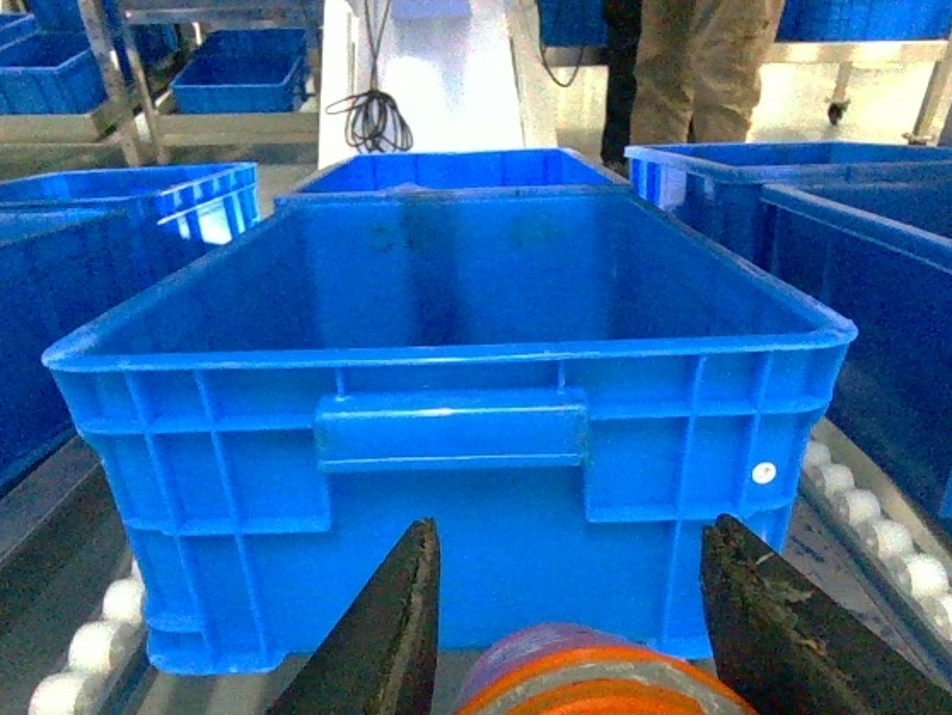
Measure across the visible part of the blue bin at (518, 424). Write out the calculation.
Actual span ≈ 29.1 cm
Endpoints: (87, 439), (821, 415)
Span in the image = √((821 - 87)² + (439 - 415)²) = 734 px
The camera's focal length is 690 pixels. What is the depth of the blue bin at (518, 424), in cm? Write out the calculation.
Distance = focal length · actual span / span in the image = 690 · 29.1 / 734 = 27.4 cm
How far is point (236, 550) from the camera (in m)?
0.289
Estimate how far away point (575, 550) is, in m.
0.292
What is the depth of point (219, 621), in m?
0.309
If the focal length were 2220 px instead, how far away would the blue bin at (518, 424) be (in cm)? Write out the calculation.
Distance = focal length · actual span / span in the image = 2220 · 29.1 / 734 = 88.0 cm
